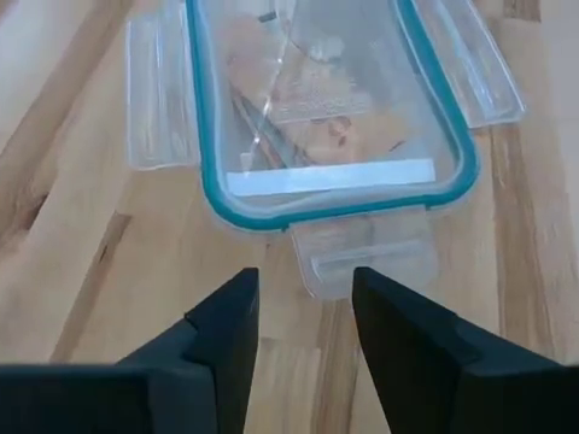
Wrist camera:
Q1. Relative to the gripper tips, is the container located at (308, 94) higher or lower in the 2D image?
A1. Higher.

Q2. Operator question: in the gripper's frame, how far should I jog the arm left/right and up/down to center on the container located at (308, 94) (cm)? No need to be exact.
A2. 1 cm to the right, 4 cm up.

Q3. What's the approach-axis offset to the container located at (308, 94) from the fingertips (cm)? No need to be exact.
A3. Approx. 19 cm.

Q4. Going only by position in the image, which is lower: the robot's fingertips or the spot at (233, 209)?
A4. The robot's fingertips.

